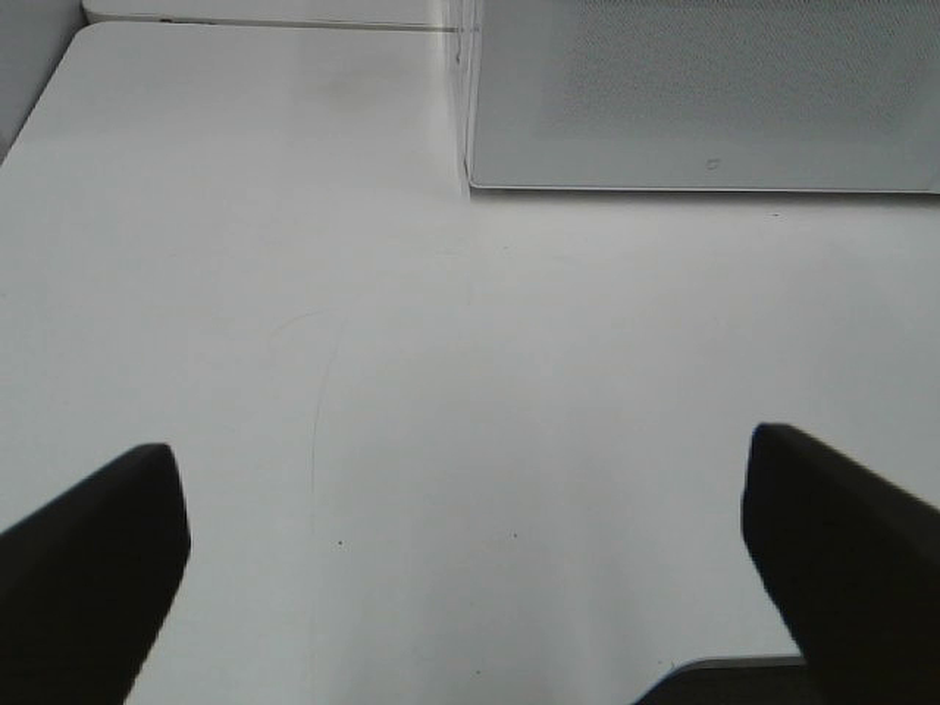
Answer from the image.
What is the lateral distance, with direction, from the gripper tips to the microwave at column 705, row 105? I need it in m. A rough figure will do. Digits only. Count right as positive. 0.17
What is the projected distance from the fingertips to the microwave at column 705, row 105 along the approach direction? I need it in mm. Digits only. 409
